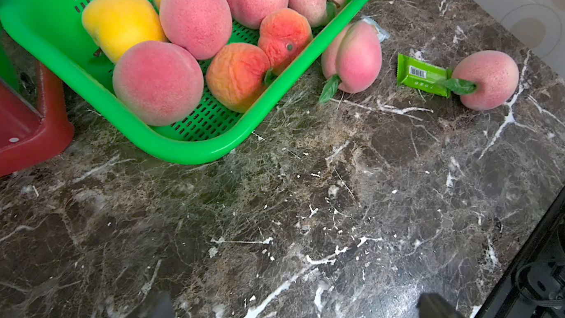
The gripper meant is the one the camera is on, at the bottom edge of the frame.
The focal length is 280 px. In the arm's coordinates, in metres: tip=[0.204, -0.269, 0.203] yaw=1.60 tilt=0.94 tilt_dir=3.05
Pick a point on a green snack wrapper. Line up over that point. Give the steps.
Green snack wrapper: at (418, 75)
Spot straight below the gripper: (260, 299)
Error right in the picture ≈ 0.211 m
Error up in the picture ≈ 0.269 m
Picture right, in the arm's axes = (cos(yaw), sin(yaw)) = (cos(1.60), sin(1.60)) = (-0.029, 1.000)
Picture up, in the arm's axes = (-sin(yaw), cos(yaw)) = (-1.000, -0.029)
Move = error right × picture right + error up × picture up = 0.211 × (-0.029, 1.000) + 0.269 × (-1.000, -0.029) = (-0.275, 0.203) m
Target = tip + move = (0.204, -0.269) + (-0.275, 0.203) = (-0.071, -0.066) m
Length of the move = √((-0.275)² + 0.203²) = 0.342 m
Lined up already (within 0.02 m)? 0.342 ≥ 0.02, so no
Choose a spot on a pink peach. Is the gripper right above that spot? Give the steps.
Pink peach: at (196, 20)
Spot straight below the gripper: (260, 299)
Error right in the picture ≈ -0.082 m
Error up in the picture ≈ 0.232 m
Picture right, in the arm's axes = (cos(yaw), sin(yaw)) = (cos(1.60), sin(1.60)) = (-0.029, 1.000)
Picture up, in the arm's axes = (-sin(yaw), cos(yaw)) = (-1.000, -0.029)
Move = error right × picture right + error up × picture up = -0.082 × (-0.029, 1.000) + 0.232 × (-1.000, -0.029) = (-0.230, -0.089) m
Target = tip + move = (0.204, -0.269) + (-0.230, -0.089) = (-0.026, -0.358) m
Length of the move = √((-0.230)² + (-0.089)²) = 0.247 m
Lined up (within 0.02 m)? 0.247 ≥ 0.02, so no
